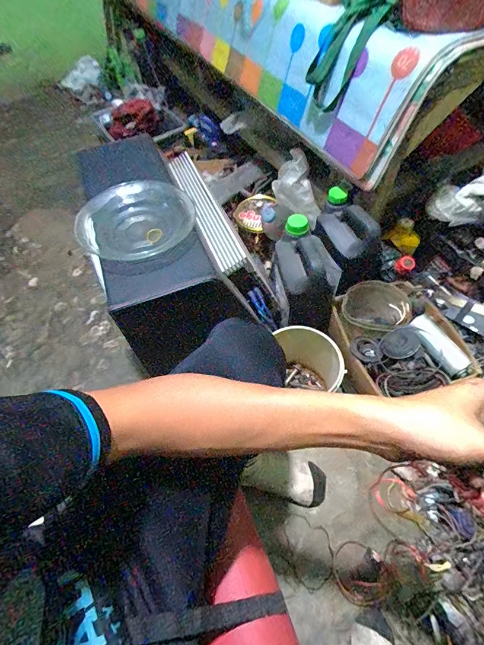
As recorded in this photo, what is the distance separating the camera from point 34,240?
121.0 centimetres

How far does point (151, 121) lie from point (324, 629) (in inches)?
67.29

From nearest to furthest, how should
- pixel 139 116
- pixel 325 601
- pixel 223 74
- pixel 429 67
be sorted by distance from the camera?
pixel 429 67 → pixel 325 601 → pixel 223 74 → pixel 139 116

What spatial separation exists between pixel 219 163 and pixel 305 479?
112.4cm

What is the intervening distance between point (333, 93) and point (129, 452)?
77.3cm

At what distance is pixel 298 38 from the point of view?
74.0 centimetres

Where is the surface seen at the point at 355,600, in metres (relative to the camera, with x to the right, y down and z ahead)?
(0.208, 0.510, 0.609)

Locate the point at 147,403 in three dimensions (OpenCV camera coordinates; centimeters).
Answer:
(-8.7, 7.5, 30.7)

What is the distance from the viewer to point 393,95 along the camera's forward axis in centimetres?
59.9

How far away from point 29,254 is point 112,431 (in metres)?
1.178

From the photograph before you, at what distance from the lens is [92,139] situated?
152.7cm

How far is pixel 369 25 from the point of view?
2.014ft

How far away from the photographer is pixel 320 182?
89.3 centimetres

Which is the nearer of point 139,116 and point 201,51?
point 201,51

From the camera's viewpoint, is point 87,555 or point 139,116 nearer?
point 87,555

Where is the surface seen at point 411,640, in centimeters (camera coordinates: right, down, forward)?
(29.7, 55.6, 58.1)

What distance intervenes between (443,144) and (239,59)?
59.6 centimetres

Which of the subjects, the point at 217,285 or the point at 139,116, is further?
the point at 139,116

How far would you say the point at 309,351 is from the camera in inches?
29.47

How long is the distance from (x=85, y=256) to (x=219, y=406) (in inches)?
41.77

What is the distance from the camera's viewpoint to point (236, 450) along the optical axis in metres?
0.304

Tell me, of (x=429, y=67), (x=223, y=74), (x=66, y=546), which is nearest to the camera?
(x=66, y=546)

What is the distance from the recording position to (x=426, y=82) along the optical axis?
1.836ft
